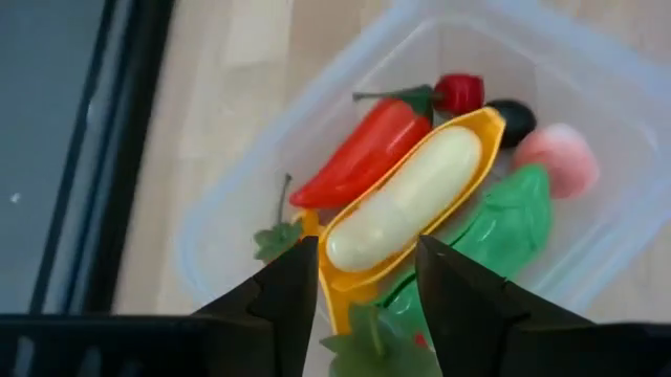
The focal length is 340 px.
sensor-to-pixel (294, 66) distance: 21.3 centimeters
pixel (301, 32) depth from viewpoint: 21.9 centimeters
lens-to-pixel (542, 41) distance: 17.7 centimeters
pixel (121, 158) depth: 21.5 centimeters
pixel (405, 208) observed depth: 14.1 centimeters
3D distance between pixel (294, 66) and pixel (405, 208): 12.5 centimeters
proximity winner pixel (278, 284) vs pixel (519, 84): pixel (278, 284)
